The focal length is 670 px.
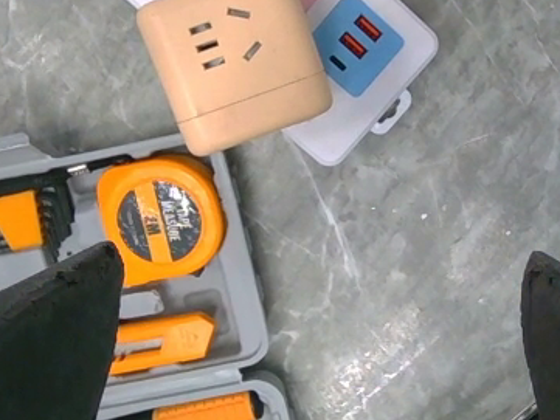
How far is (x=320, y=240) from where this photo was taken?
1.143 ft

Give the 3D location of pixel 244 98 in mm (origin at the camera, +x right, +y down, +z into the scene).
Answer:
(-12, -40, 240)

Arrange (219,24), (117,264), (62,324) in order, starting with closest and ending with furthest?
(62,324)
(117,264)
(219,24)

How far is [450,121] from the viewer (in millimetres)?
327

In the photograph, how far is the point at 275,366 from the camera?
36.7 centimetres

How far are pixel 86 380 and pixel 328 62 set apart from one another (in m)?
0.197

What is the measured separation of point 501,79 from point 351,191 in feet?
0.306

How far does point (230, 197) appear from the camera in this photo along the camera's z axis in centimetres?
32.6

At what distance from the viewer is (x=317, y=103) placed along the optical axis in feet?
0.793

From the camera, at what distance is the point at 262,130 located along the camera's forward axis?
0.244 m

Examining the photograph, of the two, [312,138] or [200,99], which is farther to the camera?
[312,138]

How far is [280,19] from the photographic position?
0.770ft

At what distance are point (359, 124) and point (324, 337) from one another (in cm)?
12.2

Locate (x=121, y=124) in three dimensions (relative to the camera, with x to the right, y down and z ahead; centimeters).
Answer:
(-7.9, -4.3, 34.7)

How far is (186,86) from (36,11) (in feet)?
0.470

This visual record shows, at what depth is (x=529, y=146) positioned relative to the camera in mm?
325

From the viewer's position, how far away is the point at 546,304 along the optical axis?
0.125m

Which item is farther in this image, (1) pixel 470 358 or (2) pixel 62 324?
(1) pixel 470 358

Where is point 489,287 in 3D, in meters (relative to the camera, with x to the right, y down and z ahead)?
(0.110, 0.041, 0.343)

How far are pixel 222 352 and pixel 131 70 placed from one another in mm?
150

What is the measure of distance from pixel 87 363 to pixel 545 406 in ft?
0.290

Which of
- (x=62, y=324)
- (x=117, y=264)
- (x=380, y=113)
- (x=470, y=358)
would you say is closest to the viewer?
(x=62, y=324)

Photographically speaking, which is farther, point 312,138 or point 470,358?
point 470,358
